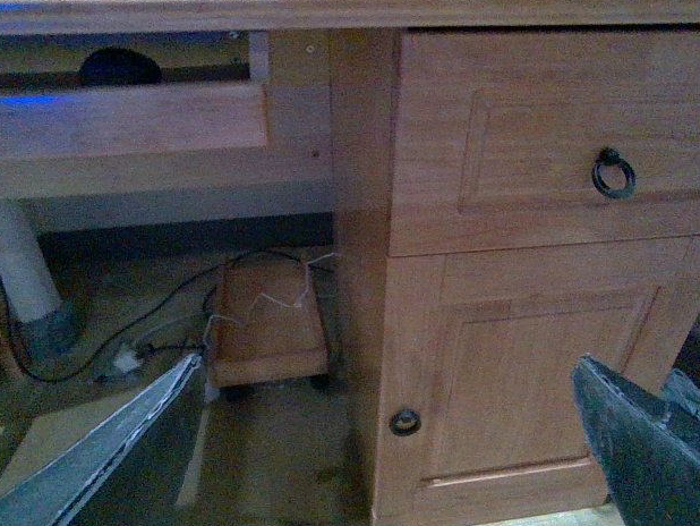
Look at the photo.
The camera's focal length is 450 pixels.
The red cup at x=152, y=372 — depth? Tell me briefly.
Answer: I don't see a red cup.
